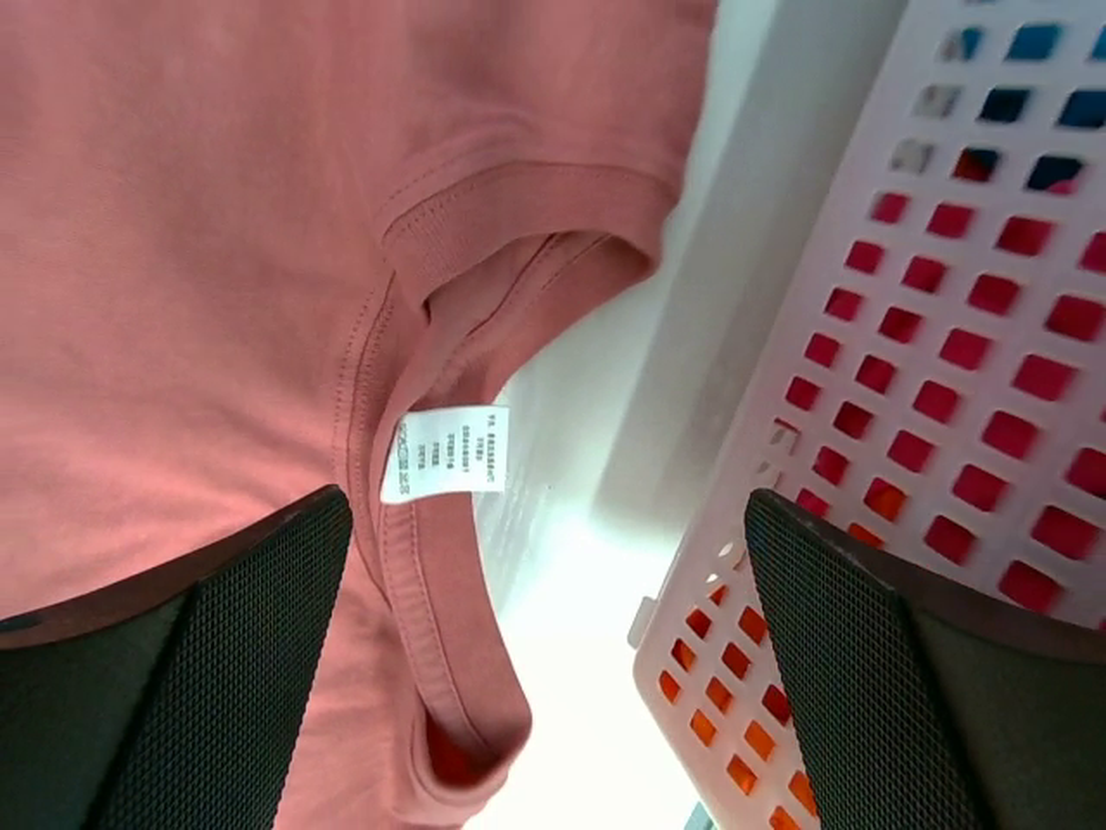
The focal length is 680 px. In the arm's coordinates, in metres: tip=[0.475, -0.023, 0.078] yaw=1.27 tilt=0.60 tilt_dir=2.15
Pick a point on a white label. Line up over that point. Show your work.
White label: at (446, 450)
Going straight down, the gripper lands at: (478, 414)
Gap right in the image: about -0.010 m
Gap up in the image: about -0.009 m
Image right, in the arm's axes = (cos(yaw), sin(yaw)) = (cos(1.27), sin(1.27)) = (0.296, 0.955)
Image up, in the arm's axes = (-sin(yaw), cos(yaw)) = (-0.955, 0.296)
Move = gap right * image right + gap up * image up = -0.010 * (0.296, 0.955) + (-0.009) * (-0.955, 0.296) = (0.006, -0.012) m
Target = tip + move = (0.475, -0.023) + (0.006, -0.012) = (0.481, -0.035) m
Length of the move = sqrt(0.006^2 + (-0.012)^2) = 0.013 m
Already lined up (within 0.02 m)? 0.013 < 0.02, so yes
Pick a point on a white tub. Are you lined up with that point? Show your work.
White tub: at (899, 434)
Going straight down, the gripper lands at: (478, 414)
Gap right in the image: about 0.076 m
Gap up in the image: about 0.012 m (measured parallel to the ground, though from here the point appears below the landing spot)
Image right, in the arm's axes = (cos(yaw), sin(yaw)) = (cos(1.27), sin(1.27)) = (0.296, 0.955)
Image up, in the arm's axes = (-sin(yaw), cos(yaw)) = (-0.955, 0.296)
Move = gap right * image right + gap up * image up = 0.076 * (0.296, 0.955) + 0.012 * (-0.955, 0.296) = (0.011, 0.076) m
Target = tip + move = (0.475, -0.023) + (0.011, 0.076) = (0.486, 0.053) m
Length of the move = sqrt(0.011^2 + 0.076^2) = 0.077 m
Lined up (within 0.02 m)? 0.077 >= 0.02, so no
